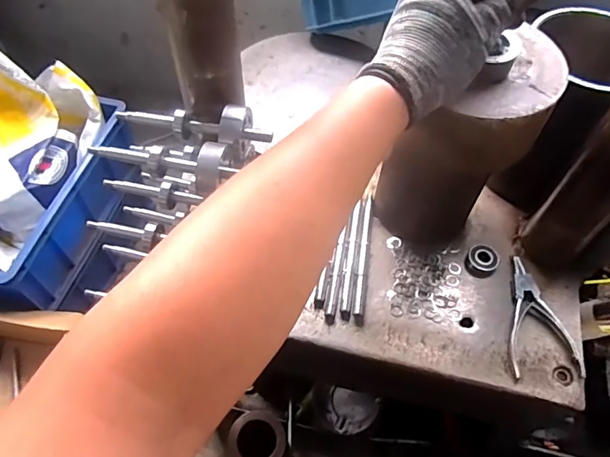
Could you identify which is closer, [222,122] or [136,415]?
[136,415]

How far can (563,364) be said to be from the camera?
0.495 meters

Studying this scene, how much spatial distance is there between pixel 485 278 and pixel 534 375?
0.111m

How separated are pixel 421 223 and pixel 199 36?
301mm

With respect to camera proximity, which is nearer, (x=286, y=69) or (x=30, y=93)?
(x=286, y=69)

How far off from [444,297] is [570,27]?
13.24 inches

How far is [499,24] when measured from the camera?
343 millimetres

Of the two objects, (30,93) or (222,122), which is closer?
(222,122)

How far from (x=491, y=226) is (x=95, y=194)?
2.169ft

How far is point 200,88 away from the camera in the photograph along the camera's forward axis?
1.550ft

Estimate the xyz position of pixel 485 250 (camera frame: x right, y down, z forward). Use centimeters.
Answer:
(20.7, 2.6, 55.4)

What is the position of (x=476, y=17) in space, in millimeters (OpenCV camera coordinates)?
(118, -145, 334)

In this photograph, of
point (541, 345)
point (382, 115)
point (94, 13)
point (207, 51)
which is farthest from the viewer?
point (94, 13)

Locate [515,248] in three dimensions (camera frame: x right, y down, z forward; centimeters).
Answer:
(24.5, 2.3, 56.6)

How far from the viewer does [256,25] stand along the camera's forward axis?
108.0cm

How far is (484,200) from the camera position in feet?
1.991

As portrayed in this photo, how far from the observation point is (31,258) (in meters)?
0.750

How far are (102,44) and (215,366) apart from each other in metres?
1.217

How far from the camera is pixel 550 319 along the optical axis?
51.9 centimetres

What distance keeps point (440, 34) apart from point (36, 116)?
800 mm

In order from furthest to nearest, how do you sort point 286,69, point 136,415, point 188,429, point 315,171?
point 286,69, point 315,171, point 188,429, point 136,415

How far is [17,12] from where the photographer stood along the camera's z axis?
1179 millimetres

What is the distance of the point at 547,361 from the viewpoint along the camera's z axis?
0.496 m
